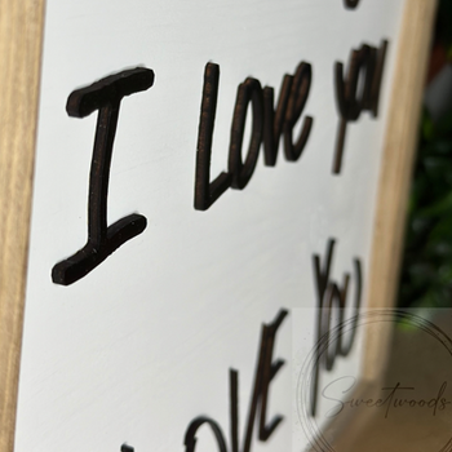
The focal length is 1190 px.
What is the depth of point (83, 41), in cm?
24.5
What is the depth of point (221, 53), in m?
0.29
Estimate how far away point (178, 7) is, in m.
0.27
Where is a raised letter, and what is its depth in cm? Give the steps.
Position in the image: (101, 171)
Edges: (85, 274), (114, 75)
Size in the image = √((114 - 85)² + (274 - 75)²) = 201 px
Real size ≈ 4.3 cm
Distance from the camera = focal length · real size / size in the image = 1190 · 4.3 / 201 = 25.5 cm
